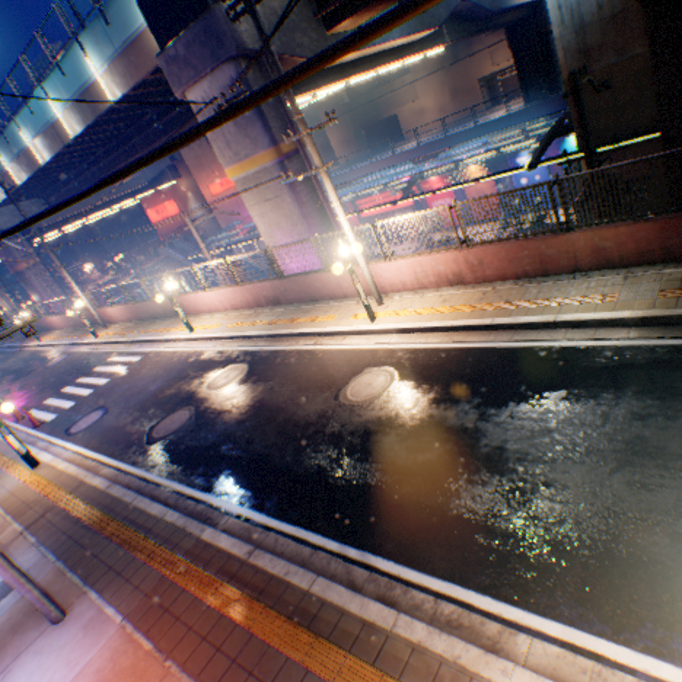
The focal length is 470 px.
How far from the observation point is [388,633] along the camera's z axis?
5.24 m

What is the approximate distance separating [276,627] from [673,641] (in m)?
4.33

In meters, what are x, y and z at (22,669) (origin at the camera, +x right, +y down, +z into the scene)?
(-4.61, 4.79, 7.37)

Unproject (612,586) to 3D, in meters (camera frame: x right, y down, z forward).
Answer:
(2.86, 2.57, 4.75)

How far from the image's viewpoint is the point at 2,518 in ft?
40.0

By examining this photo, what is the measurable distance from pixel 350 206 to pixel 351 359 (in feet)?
110

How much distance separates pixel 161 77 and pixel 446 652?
2190 cm

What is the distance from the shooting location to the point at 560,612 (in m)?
4.78

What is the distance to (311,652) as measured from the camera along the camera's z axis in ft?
18.0

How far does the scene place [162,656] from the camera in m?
6.40

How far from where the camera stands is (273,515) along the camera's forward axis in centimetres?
814

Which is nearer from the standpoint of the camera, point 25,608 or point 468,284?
point 25,608

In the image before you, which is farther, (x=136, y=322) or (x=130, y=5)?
(x=136, y=322)

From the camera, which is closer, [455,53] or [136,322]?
[136,322]

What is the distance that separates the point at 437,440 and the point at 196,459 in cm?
588

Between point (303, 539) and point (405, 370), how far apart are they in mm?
4313

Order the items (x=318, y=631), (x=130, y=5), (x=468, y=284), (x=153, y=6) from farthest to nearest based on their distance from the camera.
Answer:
(x=130, y=5) → (x=153, y=6) → (x=468, y=284) → (x=318, y=631)

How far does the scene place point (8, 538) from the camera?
11.1 metres

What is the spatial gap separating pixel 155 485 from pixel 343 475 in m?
4.88

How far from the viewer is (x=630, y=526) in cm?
518

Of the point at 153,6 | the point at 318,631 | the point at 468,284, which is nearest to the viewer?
the point at 318,631

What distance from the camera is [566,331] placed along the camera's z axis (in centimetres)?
888

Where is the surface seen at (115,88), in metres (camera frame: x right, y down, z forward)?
(-9.31, -10.58, 20.00)
